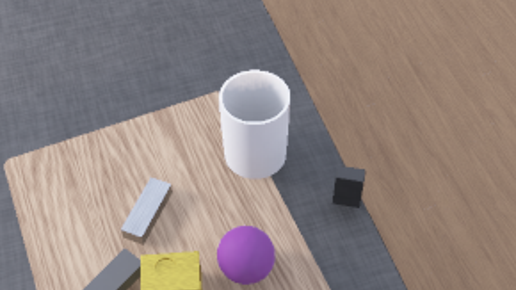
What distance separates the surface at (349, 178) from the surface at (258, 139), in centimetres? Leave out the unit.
11.7
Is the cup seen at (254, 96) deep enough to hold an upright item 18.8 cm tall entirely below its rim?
no
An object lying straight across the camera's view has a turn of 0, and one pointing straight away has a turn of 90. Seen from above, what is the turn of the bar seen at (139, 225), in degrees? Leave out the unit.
69
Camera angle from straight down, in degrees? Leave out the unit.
37
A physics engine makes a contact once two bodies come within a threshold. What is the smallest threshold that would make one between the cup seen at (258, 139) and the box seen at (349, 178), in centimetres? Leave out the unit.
7.3
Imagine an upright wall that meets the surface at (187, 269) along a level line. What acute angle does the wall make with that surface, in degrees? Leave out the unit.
90
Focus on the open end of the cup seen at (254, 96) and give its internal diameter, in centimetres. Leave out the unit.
7.8
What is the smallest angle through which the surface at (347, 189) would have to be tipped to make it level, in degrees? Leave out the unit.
89
